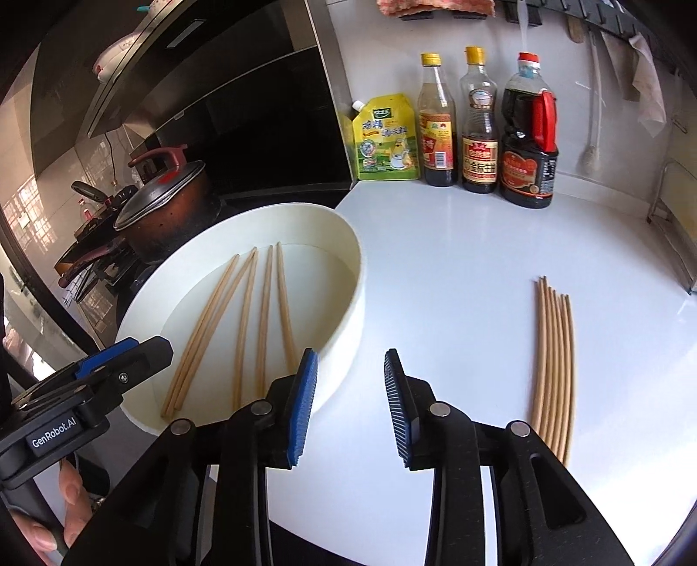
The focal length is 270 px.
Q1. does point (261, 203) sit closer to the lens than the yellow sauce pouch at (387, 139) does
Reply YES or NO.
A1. NO

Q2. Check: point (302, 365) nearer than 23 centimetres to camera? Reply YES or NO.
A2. YES

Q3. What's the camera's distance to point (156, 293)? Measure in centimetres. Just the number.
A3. 28.7

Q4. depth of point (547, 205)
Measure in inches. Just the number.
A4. 13.5

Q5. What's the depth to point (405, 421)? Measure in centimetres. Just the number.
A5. 7.5

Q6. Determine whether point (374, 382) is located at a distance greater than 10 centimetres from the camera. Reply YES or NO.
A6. YES

